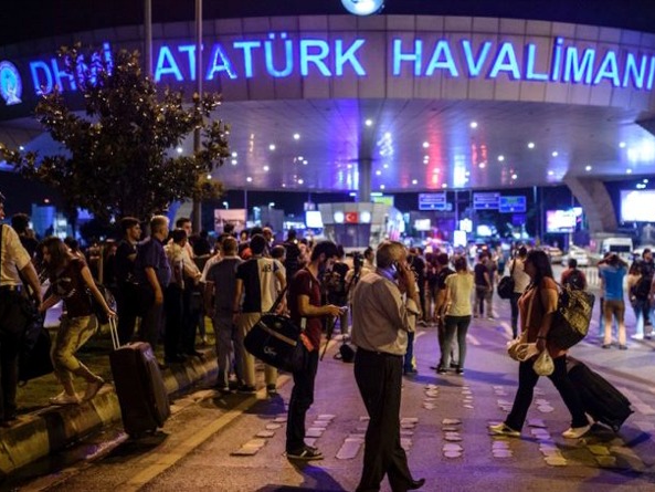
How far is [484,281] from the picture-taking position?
68.7 feet

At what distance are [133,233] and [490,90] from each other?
19.4 metres

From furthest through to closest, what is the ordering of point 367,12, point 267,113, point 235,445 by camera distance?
point 267,113
point 367,12
point 235,445

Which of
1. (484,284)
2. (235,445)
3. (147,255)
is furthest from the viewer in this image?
(484,284)

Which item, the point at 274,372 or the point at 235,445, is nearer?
the point at 235,445

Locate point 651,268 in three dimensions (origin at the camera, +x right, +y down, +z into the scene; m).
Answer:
(7.08, 0.48, 16.96)

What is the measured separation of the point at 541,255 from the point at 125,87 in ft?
24.6

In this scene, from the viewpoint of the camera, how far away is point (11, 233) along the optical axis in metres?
6.67

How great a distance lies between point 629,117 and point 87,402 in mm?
27793

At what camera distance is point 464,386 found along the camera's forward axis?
10.4 m

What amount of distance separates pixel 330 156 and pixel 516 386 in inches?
1306

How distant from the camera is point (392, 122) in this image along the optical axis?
31904mm

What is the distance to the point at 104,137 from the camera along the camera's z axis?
1219 cm

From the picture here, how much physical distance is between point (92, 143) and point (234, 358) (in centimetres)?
438

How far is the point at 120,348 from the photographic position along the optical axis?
7.07 meters

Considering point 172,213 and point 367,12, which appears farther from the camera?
point 172,213

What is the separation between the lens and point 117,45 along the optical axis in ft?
93.5

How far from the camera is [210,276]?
1020 cm

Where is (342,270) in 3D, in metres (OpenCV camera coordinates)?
(0.26, 0.41, 13.39)

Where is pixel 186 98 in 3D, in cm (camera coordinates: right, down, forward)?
(-489, -509, 2771)

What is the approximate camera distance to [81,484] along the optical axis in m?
5.87

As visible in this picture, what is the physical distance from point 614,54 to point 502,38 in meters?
4.50

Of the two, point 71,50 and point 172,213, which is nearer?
point 71,50
